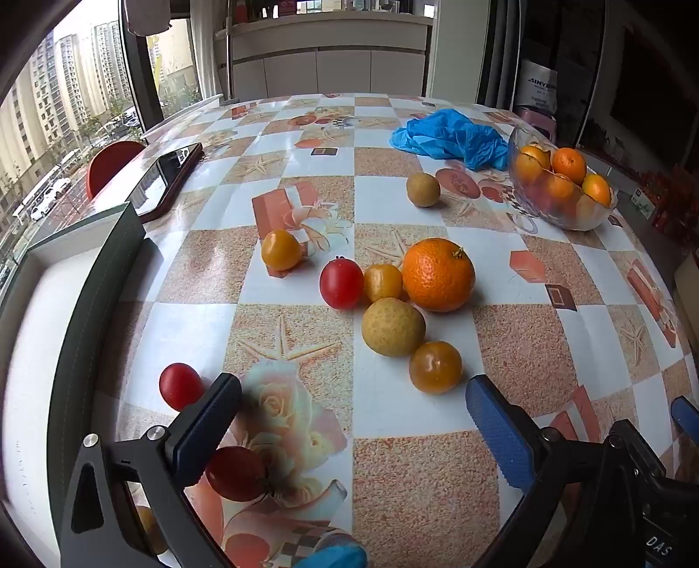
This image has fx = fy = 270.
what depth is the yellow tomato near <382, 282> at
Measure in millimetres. Close to 129 millimeters.
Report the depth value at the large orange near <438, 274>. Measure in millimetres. Depth: 115 millimeters.
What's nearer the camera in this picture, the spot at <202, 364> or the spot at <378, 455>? The spot at <378, 455> is nearer.
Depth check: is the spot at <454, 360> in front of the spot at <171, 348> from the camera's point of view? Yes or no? yes
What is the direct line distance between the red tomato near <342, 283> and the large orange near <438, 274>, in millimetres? Just about 44 millimeters.
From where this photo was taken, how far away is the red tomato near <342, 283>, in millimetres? It's roughly 125 millimeters from the lens.
